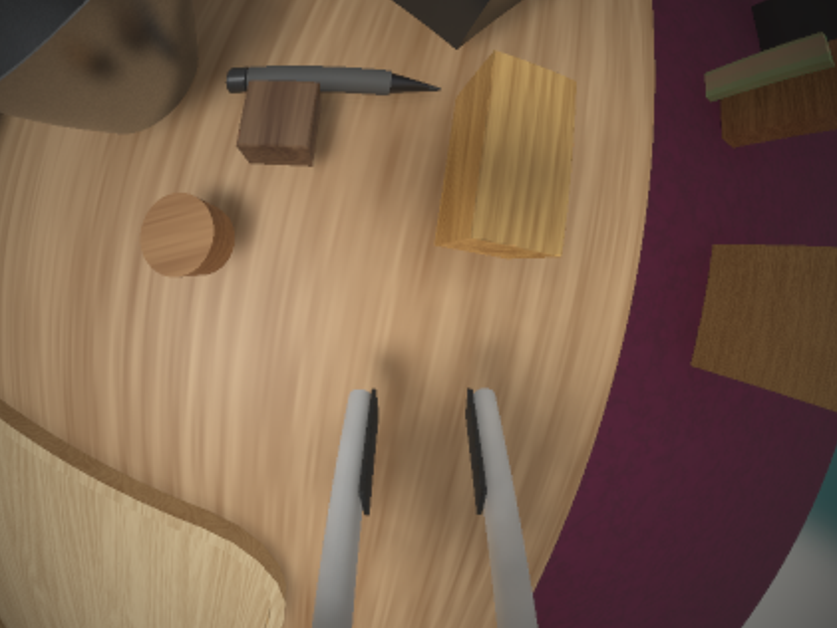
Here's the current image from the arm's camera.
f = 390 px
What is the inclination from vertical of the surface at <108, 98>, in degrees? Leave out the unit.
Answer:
9
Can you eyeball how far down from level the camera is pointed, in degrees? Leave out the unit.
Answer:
76
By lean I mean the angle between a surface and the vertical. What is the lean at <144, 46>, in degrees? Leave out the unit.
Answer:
8
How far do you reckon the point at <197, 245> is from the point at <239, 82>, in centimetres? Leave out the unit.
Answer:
7.0
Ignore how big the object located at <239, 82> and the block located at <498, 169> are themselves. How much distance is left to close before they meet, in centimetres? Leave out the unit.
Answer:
0.8
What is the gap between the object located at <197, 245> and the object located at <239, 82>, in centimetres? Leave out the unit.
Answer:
4.7
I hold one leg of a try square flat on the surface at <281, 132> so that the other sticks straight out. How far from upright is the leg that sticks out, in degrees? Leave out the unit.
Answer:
0
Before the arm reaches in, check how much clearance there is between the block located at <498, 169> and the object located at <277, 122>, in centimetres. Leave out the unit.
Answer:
5.4
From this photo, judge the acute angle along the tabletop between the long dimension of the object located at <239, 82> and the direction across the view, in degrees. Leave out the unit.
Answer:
2
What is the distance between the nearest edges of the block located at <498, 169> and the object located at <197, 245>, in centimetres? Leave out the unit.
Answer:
8.1
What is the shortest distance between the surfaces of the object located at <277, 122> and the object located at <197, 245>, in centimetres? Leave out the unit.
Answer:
2.2
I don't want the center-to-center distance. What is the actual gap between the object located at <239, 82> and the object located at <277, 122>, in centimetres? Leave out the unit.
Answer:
0.5
